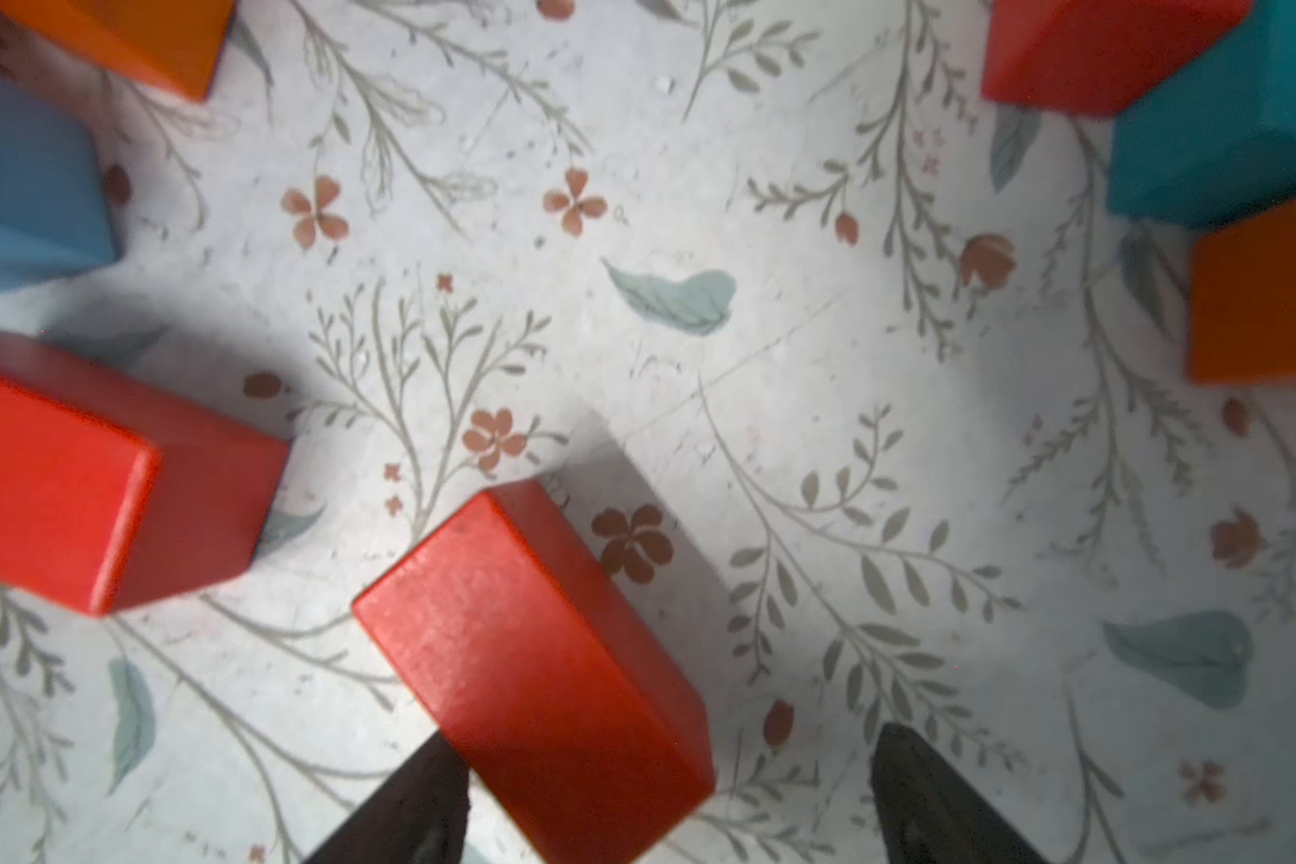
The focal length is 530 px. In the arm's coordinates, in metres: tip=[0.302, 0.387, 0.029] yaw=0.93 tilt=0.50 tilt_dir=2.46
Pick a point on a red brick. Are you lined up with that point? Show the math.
Red brick: at (532, 680)
Going straight down, the gripper lands at: (682, 759)
Offset right in the image ≈ -0.024 m
Offset up in the image ≈ 0.017 m
Image right, in the arm's axes = (cos(yaw), sin(yaw)) = (cos(0.93), sin(0.93)) = (0.598, 0.802)
Image up, in the arm's axes = (-sin(yaw), cos(yaw)) = (-0.802, 0.598)
Move = offset right × image right + offset up × image up = -0.024 × (0.598, 0.802) + 0.017 × (-0.802, 0.598) = (-0.028, -0.009) m
Target = tip + move = (0.302, 0.387) + (-0.028, -0.009) = (0.274, 0.378) m
Distance to move = √((-0.028)² + (-0.009)²) = 0.029 m
Lined up (within 0.02 m)? 0.029 ≥ 0.02, so no
